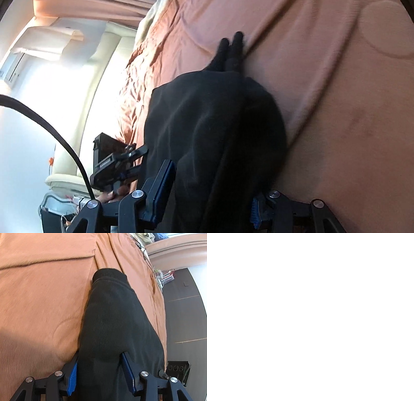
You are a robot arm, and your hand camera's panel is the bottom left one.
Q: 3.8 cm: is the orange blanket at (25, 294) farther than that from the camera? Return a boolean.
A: true
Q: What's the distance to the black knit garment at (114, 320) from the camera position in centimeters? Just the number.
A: 11.8
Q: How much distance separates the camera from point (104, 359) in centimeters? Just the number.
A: 9.7
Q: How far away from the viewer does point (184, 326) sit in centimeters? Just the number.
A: 118.6
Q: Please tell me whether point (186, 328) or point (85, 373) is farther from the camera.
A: point (186, 328)
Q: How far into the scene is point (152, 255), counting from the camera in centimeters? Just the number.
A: 125.4
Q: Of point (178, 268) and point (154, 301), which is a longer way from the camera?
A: point (178, 268)
